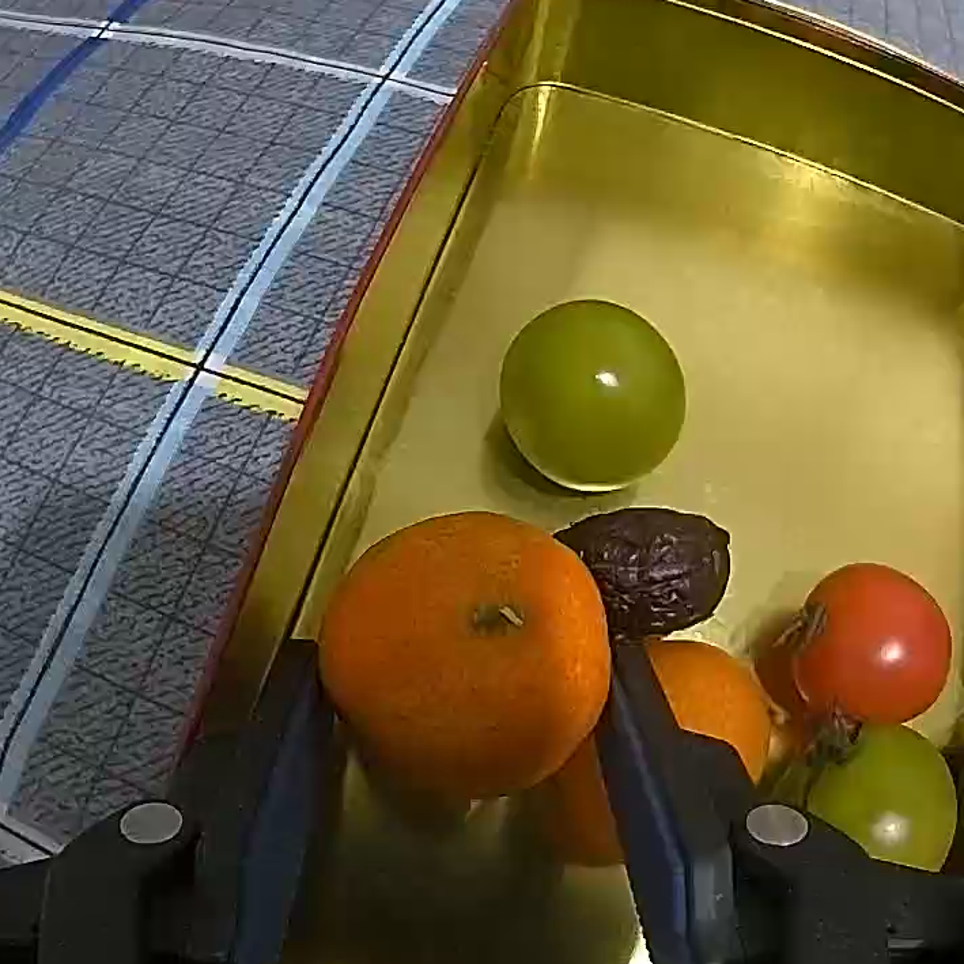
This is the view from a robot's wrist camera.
Using screen coordinates where y increases downward, is the dy needed to move a cursor from the red tomato at (874, 646) to the green tomato at (588, 377) negative or positive?
A. positive
B. negative
-> B.
If the arm drove the camera straight at either of the orange at (467, 628) or the green tomato at (588, 377) at the same speed, which would leave less time to stop before impact?
A. the green tomato
B. the orange
-> B.
To drag a selection box from the center of the green tomato at (588, 377) to the center of the orange at (467, 628) in top-origin pixel coordinates, would the y displacement be positive or negative?
A. negative
B. positive
-> B.
If they were matching objects, which would take up fewer pixels in this wrist-camera shot, the orange at (467, 628) or the green tomato at (588, 377)?
A. the green tomato
B. the orange
-> A.
On a slide of this picture viewed from its printed side, which way from the red tomato at (874, 646) is the orange at (467, 628), left or right?
A. left
B. right
-> A.
If this photo were rotated 90 degrees clockwise, would the green tomato at (588, 377) be below or above the red tomato at (874, 646)?
A. below
B. above
-> B.
